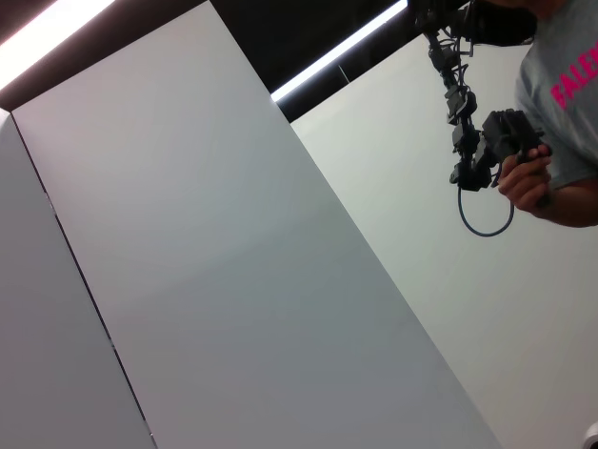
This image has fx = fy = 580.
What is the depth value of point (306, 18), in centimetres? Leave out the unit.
372.2
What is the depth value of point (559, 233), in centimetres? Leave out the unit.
234.7
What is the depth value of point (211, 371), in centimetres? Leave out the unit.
84.4
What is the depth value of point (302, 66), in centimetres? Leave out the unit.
404.8
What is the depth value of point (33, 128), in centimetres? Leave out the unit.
99.3
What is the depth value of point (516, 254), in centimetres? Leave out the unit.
238.0
